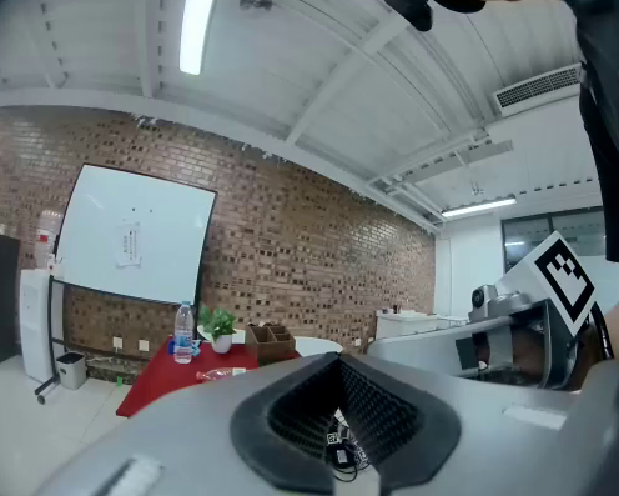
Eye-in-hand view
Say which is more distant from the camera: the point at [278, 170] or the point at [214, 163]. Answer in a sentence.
The point at [278, 170] sits farther back.

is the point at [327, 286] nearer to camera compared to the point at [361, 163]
Yes.

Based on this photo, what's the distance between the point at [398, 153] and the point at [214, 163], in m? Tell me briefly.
Somewhere around 2.28 m.

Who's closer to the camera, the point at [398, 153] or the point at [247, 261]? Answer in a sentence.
That's the point at [247, 261].

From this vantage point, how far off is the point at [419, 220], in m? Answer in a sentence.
The point at [419, 220] sits about 3.39 m away.

